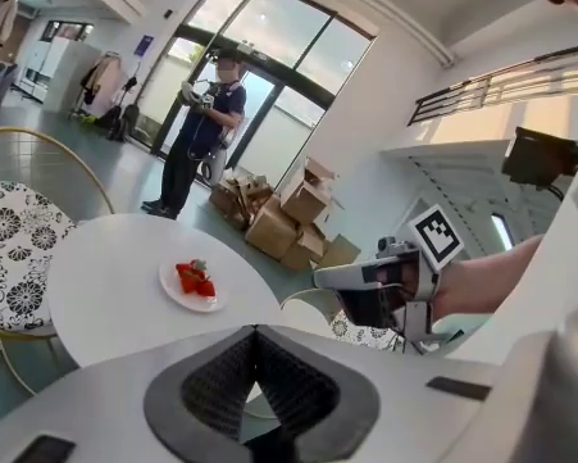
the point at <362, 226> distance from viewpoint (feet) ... 12.3
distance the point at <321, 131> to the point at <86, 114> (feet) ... 14.7
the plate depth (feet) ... 1.1
